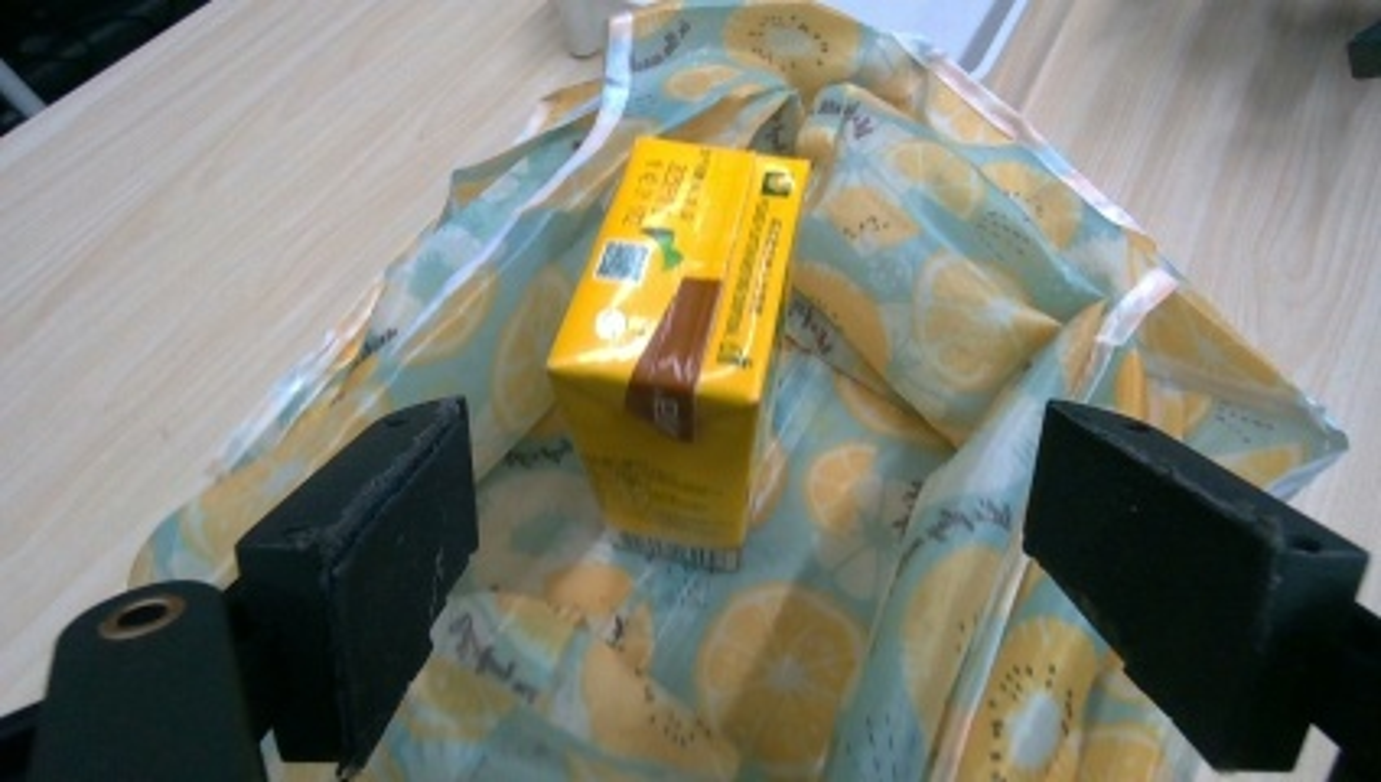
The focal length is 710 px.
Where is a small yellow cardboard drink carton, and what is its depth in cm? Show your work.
Location: (662, 350)
Opposite edges: (559, 334), (771, 366)
Span in pixels = sqrt((771 - 559)^2 + (366 - 334)^2) = 214 px
Actual span ≈ 4.0 cm
Distance = focal length * actual span / span in pixels = 710 * 4.0 / 214 = 13.3 cm
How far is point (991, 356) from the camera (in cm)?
20.8
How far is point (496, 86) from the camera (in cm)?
33.8
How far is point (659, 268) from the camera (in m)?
0.139
